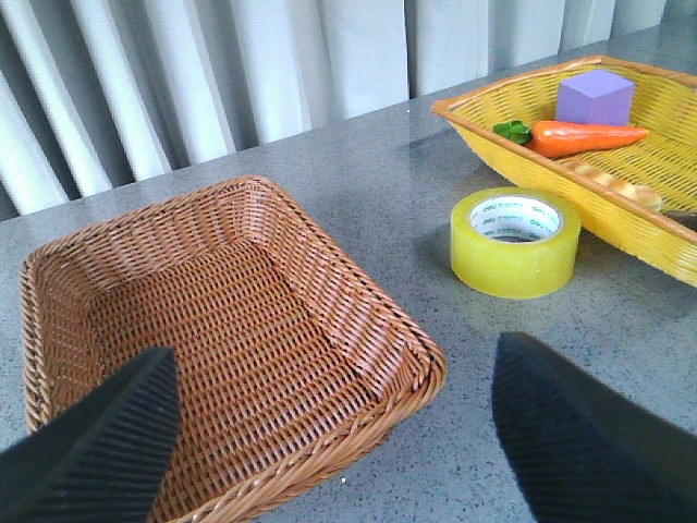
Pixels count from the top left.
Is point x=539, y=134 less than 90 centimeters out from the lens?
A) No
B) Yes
B) Yes
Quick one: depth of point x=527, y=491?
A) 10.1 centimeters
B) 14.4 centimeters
A) 10.1 centimeters
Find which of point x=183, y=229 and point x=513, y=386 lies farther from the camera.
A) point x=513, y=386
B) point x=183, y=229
B) point x=183, y=229
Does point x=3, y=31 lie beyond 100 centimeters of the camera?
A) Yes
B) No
B) No
